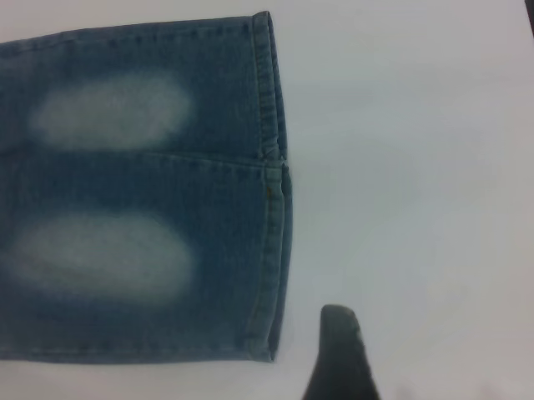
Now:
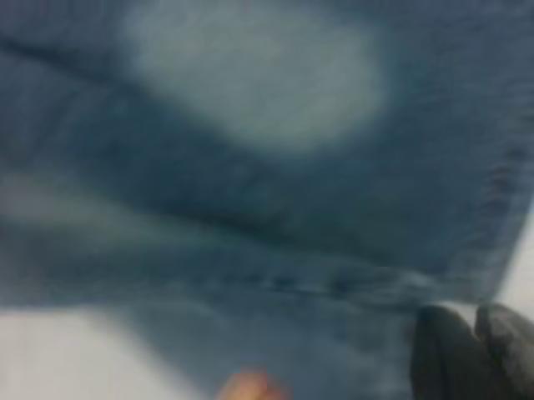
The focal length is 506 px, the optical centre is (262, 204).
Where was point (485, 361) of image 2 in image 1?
on the gripper
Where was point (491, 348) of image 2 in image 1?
on the gripper
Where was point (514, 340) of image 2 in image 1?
on the gripper
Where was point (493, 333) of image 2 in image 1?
on the gripper
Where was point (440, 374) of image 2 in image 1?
on the gripper
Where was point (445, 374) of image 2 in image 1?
on the gripper
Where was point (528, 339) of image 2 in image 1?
on the gripper
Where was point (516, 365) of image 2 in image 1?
on the gripper
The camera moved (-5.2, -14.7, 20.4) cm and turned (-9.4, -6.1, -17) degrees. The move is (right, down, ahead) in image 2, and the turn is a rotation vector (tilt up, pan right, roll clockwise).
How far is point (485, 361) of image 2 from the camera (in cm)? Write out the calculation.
In image 1: it moves with the camera, so can't triangulate
Depth ~ 11.0 cm
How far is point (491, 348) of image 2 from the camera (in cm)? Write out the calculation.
In image 1: it moves with the camera, so can't triangulate
Depth ~ 11.8 cm
